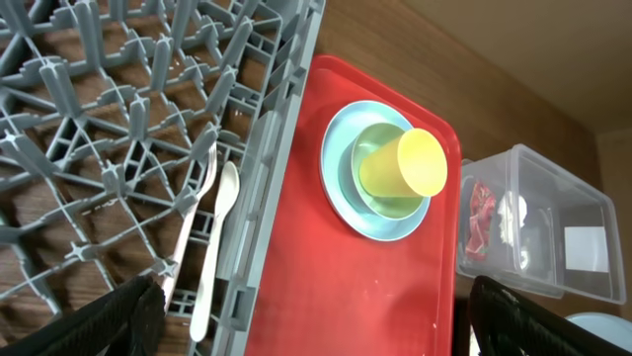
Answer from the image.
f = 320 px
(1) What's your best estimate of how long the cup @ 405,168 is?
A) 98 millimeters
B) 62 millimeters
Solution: A
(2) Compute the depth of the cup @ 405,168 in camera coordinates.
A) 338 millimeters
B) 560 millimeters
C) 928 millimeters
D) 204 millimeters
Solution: A
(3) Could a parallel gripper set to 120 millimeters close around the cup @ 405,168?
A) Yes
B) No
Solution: A
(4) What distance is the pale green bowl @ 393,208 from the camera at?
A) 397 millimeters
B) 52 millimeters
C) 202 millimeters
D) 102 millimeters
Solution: A
